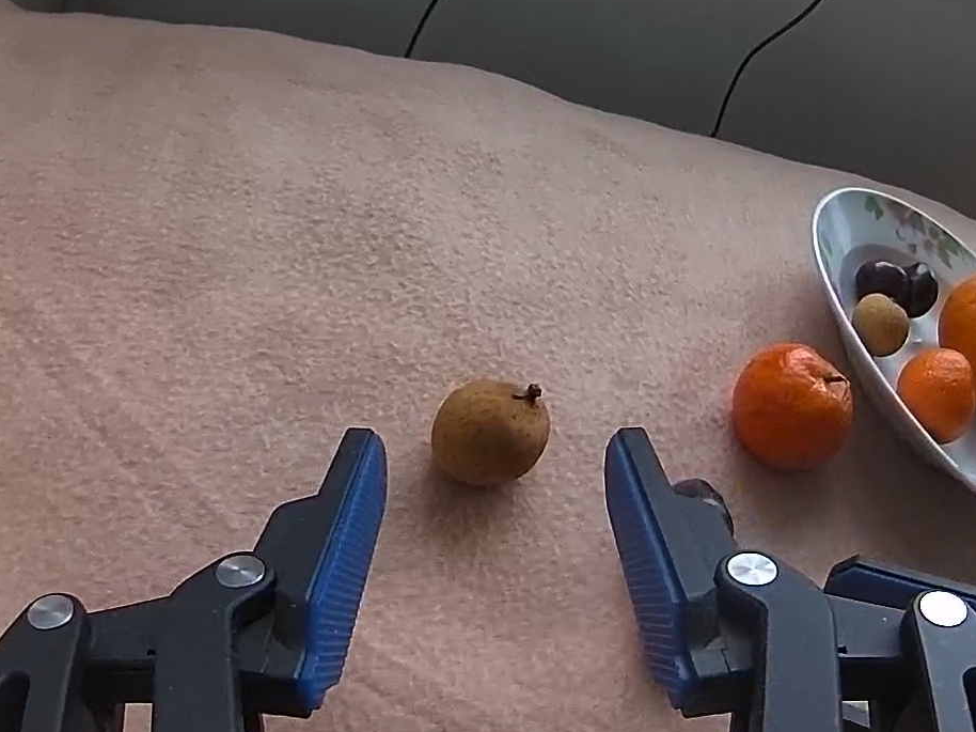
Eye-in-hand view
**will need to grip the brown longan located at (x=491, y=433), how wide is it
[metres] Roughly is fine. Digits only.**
0.03

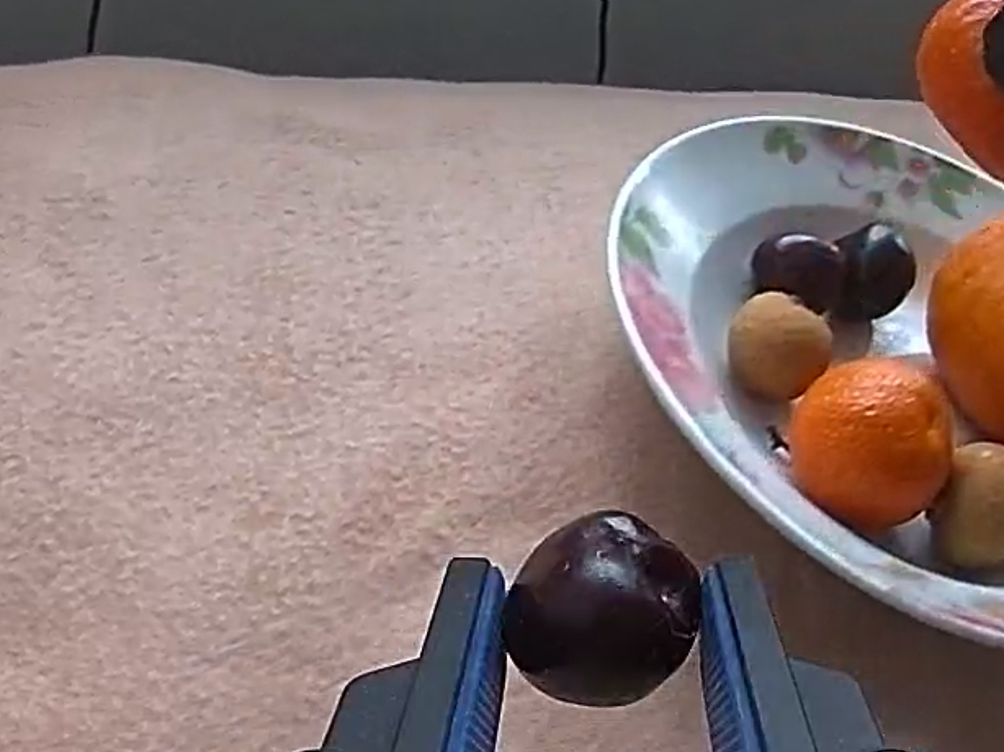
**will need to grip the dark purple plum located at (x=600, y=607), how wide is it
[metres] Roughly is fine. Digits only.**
0.02

